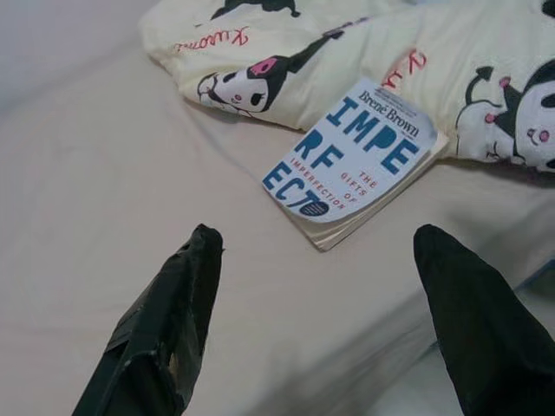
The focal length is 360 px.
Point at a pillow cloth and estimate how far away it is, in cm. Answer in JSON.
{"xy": [473, 61], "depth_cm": 40.5}
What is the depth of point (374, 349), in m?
0.372
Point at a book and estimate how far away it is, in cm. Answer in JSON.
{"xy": [375, 143], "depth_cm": 42.4}
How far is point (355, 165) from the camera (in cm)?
42.5
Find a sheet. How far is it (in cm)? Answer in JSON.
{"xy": [114, 166], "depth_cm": 58.1}
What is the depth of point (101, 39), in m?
0.828
